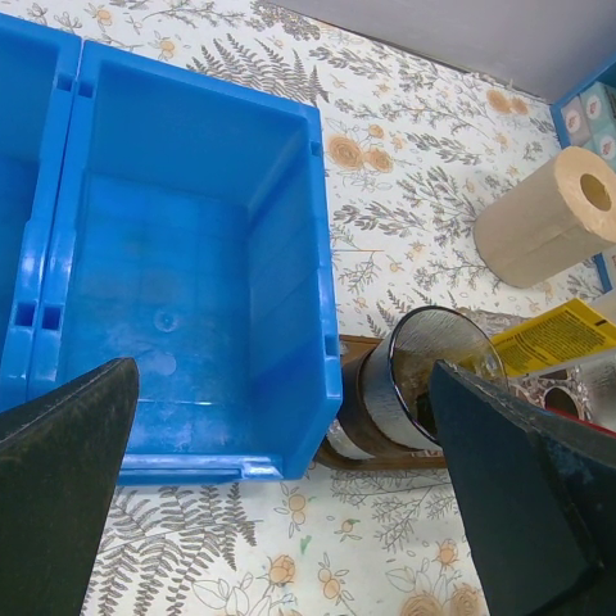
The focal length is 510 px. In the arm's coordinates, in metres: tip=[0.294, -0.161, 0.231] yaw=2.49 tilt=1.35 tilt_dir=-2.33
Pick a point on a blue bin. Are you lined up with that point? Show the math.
Blue bin: at (189, 259)
Going straight down, the gripper lands at: (163, 456)
Gap right in the picture ≈ 0.014 m
Gap up in the picture ≈ 0.154 m
Picture right, in the arm's axes = (cos(yaw), sin(yaw)) = (cos(2.49), sin(2.49)) = (-0.795, 0.606)
Picture up, in the arm's axes = (-sin(yaw), cos(yaw)) = (-0.606, -0.795)
Move = gap right * picture right + gap up * picture up = 0.014 * (-0.795, 0.606) + 0.154 * (-0.606, -0.795) = (-0.104, -0.114) m
New position = tip + move = (0.294, -0.161) + (-0.104, -0.114) = (0.190, -0.275) m
Distance to move = sqrt((-0.104)^2 + (-0.114)^2) = 0.154 m
Lined up (within 0.02 m)? 0.154 >= 0.02, so no
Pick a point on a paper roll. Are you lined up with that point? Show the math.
Paper roll: at (571, 211)
Going straight down, the gripper lands at: (163, 456)
Gap right in the picture ≈ 0.318 m
Gap up in the picture ≈ 0.223 m
Picture right, in the arm's axes = (cos(yaw), sin(yaw)) = (cos(2.49), sin(2.49)) = (-0.795, 0.606)
Picture up, in the arm's axes = (-sin(yaw), cos(yaw)) = (-0.606, -0.795)
Move = gap right * picture right + gap up * picture up = 0.318 * (-0.795, 0.606) + 0.223 * (-0.606, -0.795) = (-0.388, 0.015) m
New position = tip + move = (0.294, -0.161) + (-0.388, 0.015) = (-0.094, -0.146) m
Distance to move = sqrt((-0.388)^2 + 0.015^2) = 0.388 m
Lined up (within 0.02 m)? 0.388 >= 0.02, so no
